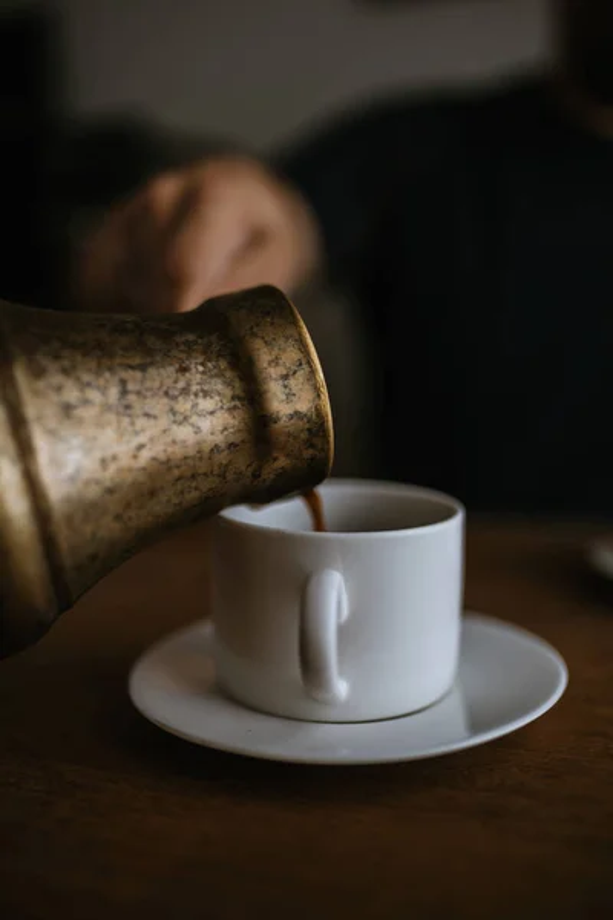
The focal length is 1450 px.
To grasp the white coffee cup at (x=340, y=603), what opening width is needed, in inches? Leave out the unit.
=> 3.2
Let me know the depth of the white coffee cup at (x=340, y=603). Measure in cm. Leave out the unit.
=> 45.4
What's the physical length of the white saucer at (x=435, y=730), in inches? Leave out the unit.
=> 5.4
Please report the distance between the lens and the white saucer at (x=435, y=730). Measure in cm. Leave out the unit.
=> 45.0
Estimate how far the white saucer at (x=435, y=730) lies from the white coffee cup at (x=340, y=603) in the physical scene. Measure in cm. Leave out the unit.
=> 4.9
